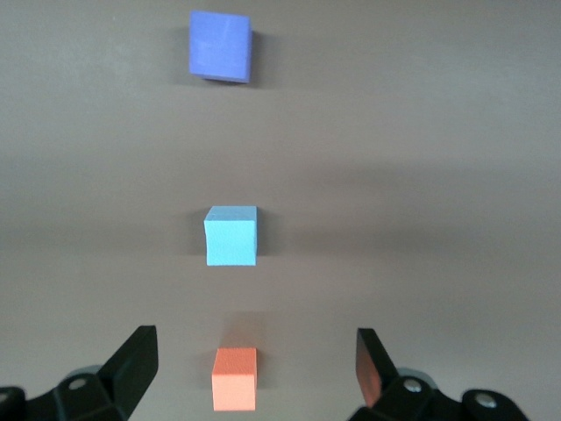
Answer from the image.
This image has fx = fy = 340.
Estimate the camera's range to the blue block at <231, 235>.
Depth: 38.5 cm.
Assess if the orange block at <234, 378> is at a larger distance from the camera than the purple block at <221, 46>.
yes
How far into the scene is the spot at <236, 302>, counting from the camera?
Estimated at 50.8 cm.
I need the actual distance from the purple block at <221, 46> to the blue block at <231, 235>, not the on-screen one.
I get 20.3 cm.
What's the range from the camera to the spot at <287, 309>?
That's 51.4 cm.
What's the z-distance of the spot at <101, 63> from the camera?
Somewhere near 40.6 cm.
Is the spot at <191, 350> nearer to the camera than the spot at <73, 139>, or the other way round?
The spot at <73, 139> is closer to the camera.
